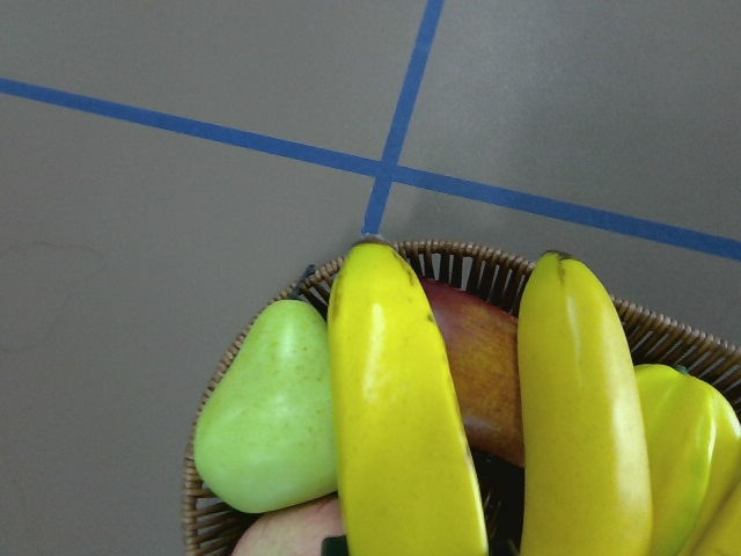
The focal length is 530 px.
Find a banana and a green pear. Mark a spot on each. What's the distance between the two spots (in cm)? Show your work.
Banana: pixel (408, 483), depth ≈ 13.8 cm
Green pear: pixel (279, 370), depth ≈ 22.1 cm
Offset across the image ≈ 5.0 cm
Depth offset = 22.1 - 13.8 = 8.3 cm
Total distance = sqrt(offset across the image^2 + depth offset^2) = sqrt(5.0^2 + 8.3^2) = 9.7 cm
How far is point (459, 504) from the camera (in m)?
0.138
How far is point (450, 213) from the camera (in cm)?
30.2
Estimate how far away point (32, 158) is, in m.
0.349
